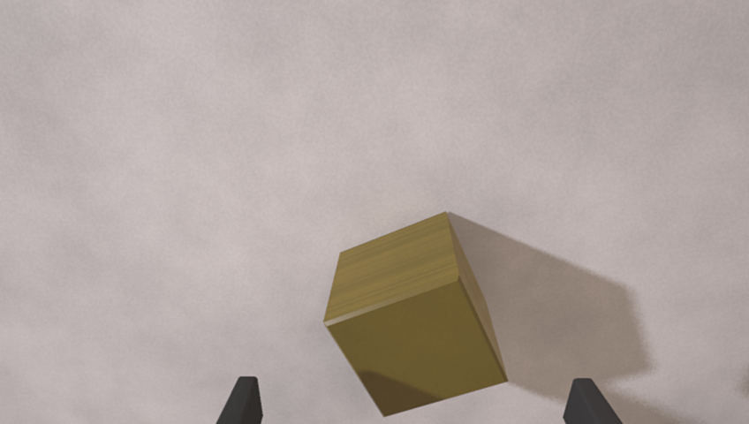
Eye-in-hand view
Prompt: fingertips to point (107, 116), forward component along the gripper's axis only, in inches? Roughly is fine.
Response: About 2 inches.

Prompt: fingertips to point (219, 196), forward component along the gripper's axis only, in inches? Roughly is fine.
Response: About 2 inches.

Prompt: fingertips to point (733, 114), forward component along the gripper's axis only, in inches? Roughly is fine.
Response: About 2 inches.

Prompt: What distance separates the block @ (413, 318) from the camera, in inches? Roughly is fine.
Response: About 4 inches.

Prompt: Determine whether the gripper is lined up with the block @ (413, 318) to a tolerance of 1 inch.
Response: Yes.

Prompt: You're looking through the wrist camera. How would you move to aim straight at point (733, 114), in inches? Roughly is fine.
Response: Right 4 inches and up 2 inches.

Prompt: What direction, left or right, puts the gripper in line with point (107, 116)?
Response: Left.

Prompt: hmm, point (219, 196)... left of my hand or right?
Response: Left.

